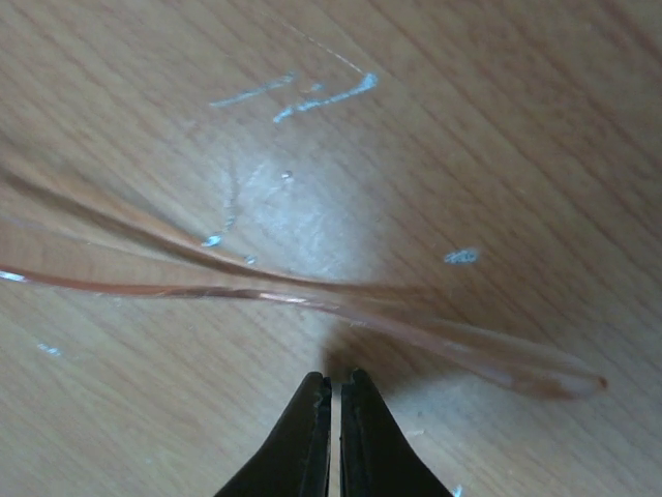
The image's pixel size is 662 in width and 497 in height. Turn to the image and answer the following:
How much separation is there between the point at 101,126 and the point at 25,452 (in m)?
0.16

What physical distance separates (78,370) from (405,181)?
0.403 feet

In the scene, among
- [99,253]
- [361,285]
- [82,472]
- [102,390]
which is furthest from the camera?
[82,472]

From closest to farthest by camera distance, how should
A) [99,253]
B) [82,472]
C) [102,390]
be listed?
1. [99,253]
2. [102,390]
3. [82,472]

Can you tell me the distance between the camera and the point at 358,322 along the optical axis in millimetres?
88

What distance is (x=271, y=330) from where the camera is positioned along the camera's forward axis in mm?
96

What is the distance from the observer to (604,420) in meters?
0.08

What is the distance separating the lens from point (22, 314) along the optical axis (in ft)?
0.42

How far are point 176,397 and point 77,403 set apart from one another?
0.155ft

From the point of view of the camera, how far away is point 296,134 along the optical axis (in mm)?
75

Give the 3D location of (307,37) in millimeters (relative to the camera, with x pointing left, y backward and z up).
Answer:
(4, -67, 35)

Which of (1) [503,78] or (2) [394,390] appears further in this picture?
(2) [394,390]

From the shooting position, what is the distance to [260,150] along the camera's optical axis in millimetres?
78

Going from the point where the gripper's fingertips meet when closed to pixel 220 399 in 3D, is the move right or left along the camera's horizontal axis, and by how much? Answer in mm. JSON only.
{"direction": "left", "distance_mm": 32}

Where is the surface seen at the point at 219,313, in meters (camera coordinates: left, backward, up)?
(0.027, -0.099, -0.016)

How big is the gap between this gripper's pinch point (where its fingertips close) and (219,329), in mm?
32

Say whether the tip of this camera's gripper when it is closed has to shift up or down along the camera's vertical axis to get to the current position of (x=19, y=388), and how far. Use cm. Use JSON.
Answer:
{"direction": "down", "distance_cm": 2.0}

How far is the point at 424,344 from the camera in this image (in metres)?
0.09

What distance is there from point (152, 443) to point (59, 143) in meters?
0.10

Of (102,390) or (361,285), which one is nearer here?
(361,285)

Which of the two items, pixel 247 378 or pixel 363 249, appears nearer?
pixel 363 249

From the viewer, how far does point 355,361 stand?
0.09 metres

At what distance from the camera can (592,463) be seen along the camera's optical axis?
0.08 metres

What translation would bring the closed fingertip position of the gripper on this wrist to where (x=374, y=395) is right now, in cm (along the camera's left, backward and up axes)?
(-0.7, 1.8, 0.4)

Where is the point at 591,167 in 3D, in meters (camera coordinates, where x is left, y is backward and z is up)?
(-0.040, -0.062, 0.012)

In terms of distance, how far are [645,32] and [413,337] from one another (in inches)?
2.44
